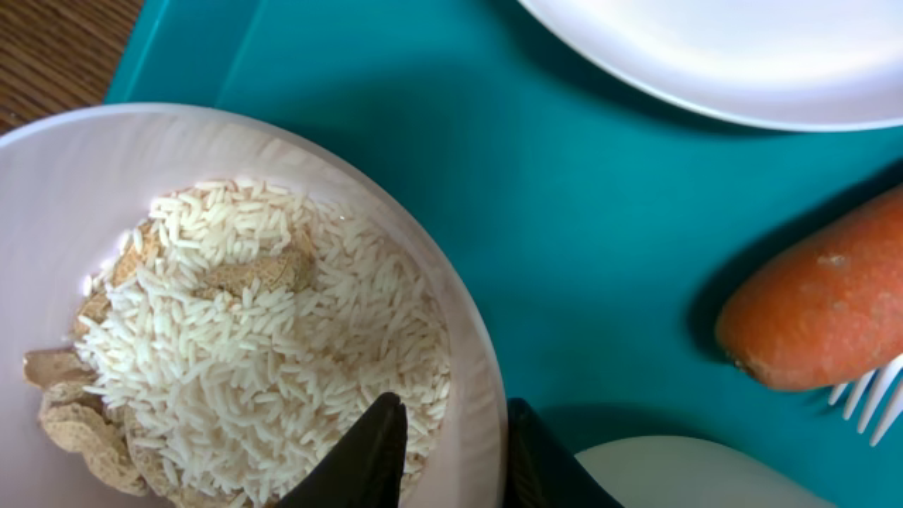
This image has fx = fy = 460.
Operator: Would the carrot near (827, 305) be on the right or left hand side of a person facing the camera head-on?
Robot: Left.
Operator: If the wrist camera were remounted upside down, on which side of the gripper would the fork near (874, 402) show up in its photos, right or left?
Robot: Left.
Operator: On which side should I place a label so it stays clear of the fork near (874, 402), left or right?
Robot: Left.
